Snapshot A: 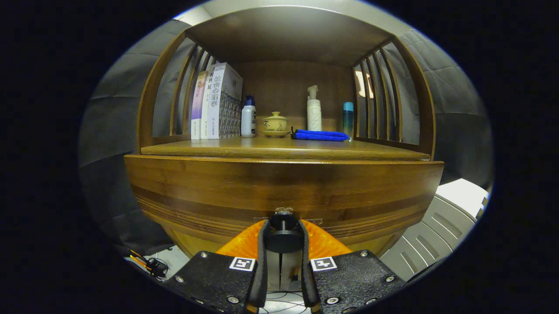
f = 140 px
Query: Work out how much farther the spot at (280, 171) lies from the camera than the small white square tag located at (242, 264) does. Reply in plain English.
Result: 3.5 inches more distance.
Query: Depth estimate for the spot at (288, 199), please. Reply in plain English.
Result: 6.3 inches, roughly.
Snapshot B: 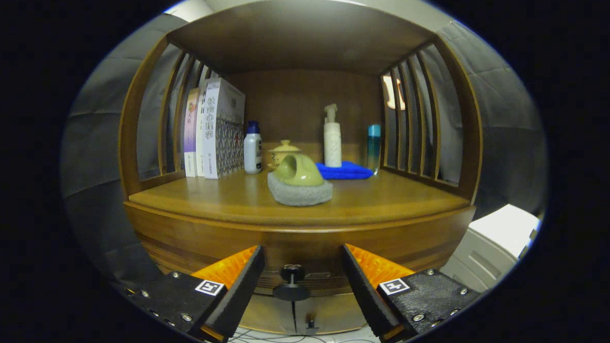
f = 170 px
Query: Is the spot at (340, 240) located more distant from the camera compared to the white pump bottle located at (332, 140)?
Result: no
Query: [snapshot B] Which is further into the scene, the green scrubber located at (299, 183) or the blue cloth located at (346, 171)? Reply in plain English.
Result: the blue cloth
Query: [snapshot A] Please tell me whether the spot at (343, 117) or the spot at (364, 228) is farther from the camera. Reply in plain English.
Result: Looks like the spot at (343, 117).
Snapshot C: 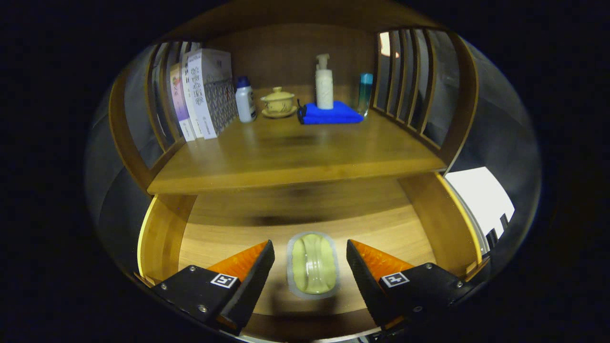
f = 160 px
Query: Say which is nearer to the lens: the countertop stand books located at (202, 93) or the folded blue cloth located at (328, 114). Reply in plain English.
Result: The countertop stand books sits closer.
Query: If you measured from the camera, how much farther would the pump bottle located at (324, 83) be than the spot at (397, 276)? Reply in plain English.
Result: 9.8 inches behind.
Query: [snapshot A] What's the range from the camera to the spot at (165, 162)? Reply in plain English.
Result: About 6.0 inches.
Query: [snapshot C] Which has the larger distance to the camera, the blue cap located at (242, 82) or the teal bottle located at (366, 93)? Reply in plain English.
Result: It's the teal bottle.
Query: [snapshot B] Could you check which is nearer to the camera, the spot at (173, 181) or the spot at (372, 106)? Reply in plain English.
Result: The nearer one is the spot at (173, 181).
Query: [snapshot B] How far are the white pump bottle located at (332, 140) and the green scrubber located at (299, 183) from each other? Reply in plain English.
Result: 9.6 inches
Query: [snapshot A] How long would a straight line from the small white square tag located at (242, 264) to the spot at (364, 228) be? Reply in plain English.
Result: Best guess: 7.2 inches.
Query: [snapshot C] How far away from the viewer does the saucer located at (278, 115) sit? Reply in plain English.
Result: The depth is 13.1 inches.
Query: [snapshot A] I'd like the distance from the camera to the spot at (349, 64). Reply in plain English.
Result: It's 15.3 inches away.
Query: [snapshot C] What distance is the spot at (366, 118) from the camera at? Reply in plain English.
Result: That's 14.0 inches.
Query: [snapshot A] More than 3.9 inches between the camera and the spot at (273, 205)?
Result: yes
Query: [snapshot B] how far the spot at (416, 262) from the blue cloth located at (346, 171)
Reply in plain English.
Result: Just about 9.4 inches.
